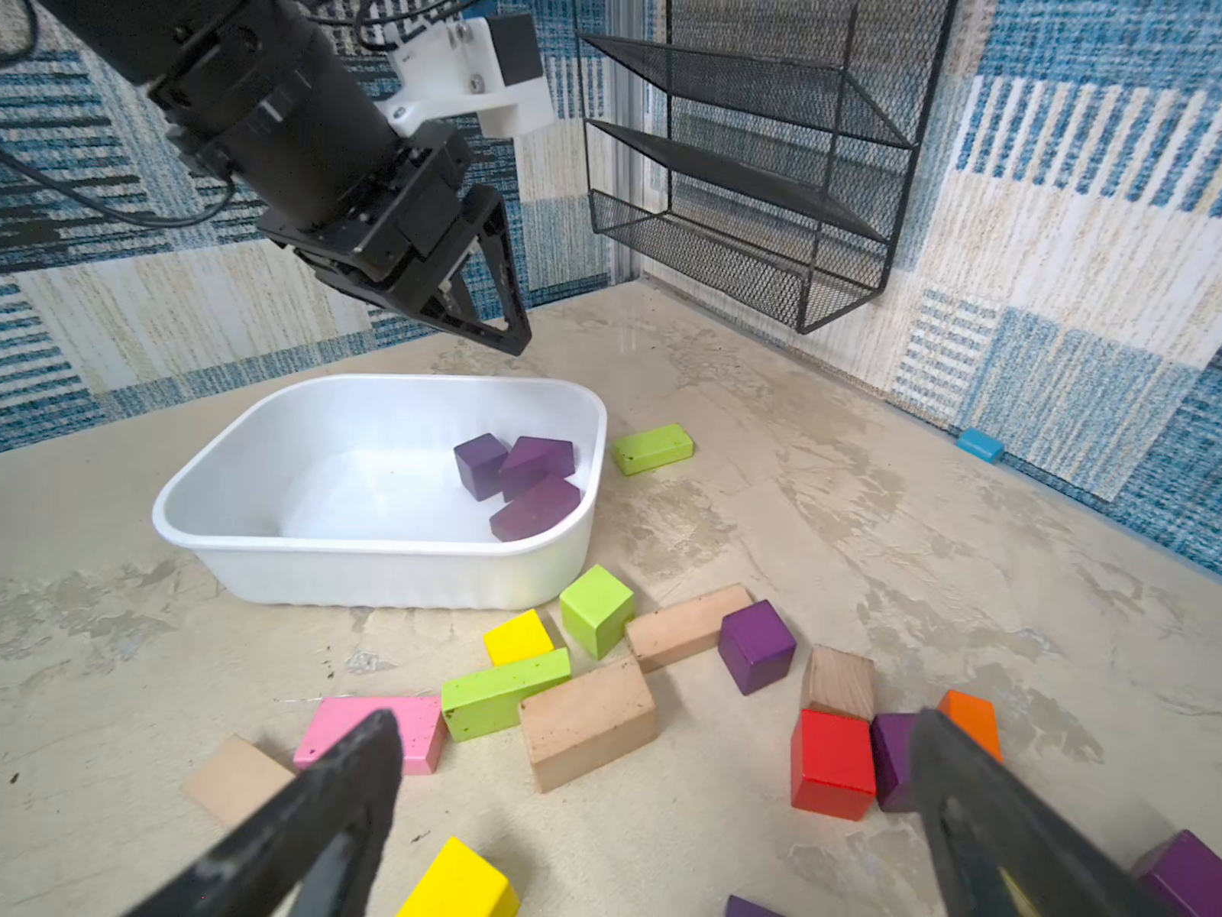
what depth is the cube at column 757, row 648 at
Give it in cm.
26.6

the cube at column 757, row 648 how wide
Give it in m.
0.039

